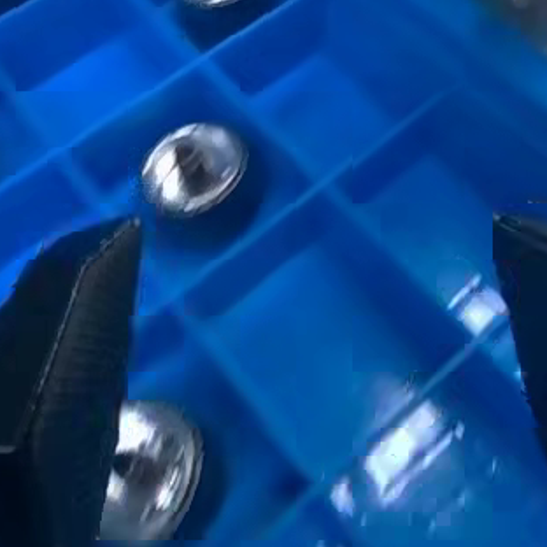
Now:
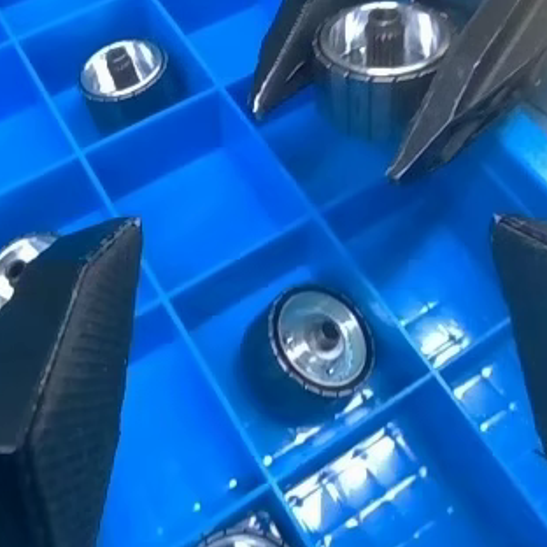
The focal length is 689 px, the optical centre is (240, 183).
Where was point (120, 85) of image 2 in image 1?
[194, 191]
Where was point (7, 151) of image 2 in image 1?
hidden
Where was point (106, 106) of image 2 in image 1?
[182, 217]
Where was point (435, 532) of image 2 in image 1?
out of view
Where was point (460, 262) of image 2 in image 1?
out of view
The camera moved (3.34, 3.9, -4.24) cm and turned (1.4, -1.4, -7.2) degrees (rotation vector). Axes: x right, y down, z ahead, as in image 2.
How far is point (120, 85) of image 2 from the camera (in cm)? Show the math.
In image 1: (194, 191)
Lens distortion: small
With the camera's turn undone = (194, 191) rotated by (-1.4, 1.4, 7.2) degrees = (209, 203)
Parallax in y = 203 - 85 = 118 px
Pixels from centre = 203 - 183 = 20 px
Depth = (focal length · move down - pixels from centre · move ahead) / parallax = (689 · 3.9 - 20 · (-4.24)) / 118 = (2687.1 - (-84.8)) / 118 = 2771.9 / 118 = 23.5 cm
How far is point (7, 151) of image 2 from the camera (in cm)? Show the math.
In image 1: hidden, so can't triangulate
Depth by eye ≈ 24.4 cm
